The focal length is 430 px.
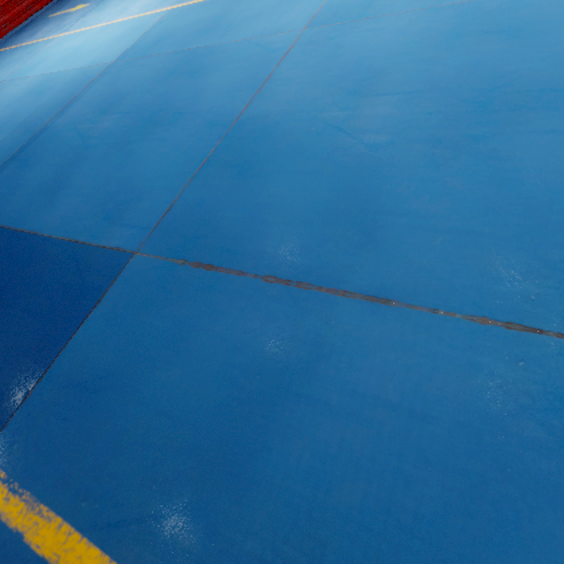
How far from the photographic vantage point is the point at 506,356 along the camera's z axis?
230 centimetres

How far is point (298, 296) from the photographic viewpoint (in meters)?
2.95

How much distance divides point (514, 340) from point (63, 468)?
2.79 meters

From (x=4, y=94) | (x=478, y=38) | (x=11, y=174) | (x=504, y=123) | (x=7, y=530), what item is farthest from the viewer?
(x=4, y=94)

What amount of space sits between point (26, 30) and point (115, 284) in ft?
44.5

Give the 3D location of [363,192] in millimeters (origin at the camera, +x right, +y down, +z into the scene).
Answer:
(632, -707, 3371)

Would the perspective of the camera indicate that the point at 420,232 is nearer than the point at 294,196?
Yes

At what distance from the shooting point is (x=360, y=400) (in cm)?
239

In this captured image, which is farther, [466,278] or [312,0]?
[312,0]

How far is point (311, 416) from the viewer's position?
2414mm

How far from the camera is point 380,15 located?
517 cm

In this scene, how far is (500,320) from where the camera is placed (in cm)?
242

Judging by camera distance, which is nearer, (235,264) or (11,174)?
(235,264)

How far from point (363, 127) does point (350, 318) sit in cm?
204

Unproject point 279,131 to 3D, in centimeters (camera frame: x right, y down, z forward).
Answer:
(-3, -154, 431)

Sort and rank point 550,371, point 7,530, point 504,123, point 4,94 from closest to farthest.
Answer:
point 550,371 < point 7,530 < point 504,123 < point 4,94

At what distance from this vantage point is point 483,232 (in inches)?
110

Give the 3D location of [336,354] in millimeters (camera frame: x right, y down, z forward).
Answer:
(321, 427, 2598)

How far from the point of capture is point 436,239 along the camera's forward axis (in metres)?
2.88

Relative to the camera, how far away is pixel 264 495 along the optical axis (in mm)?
2238

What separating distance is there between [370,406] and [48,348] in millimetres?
2620

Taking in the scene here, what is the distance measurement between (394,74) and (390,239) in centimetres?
222

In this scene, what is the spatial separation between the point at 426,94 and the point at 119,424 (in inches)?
147
